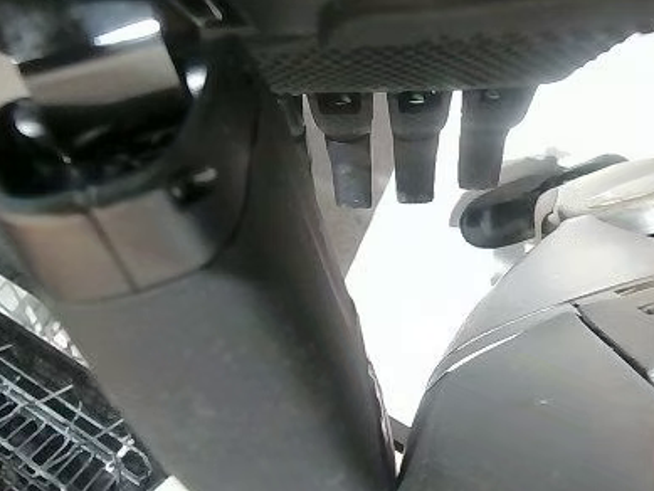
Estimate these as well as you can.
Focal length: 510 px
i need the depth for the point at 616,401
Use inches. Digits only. 2.3
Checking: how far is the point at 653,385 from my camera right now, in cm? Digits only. 5.9
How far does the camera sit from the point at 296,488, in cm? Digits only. 6.3
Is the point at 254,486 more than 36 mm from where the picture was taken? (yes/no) yes
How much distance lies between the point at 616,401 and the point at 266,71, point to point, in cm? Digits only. 6.2
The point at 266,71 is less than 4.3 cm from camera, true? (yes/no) no
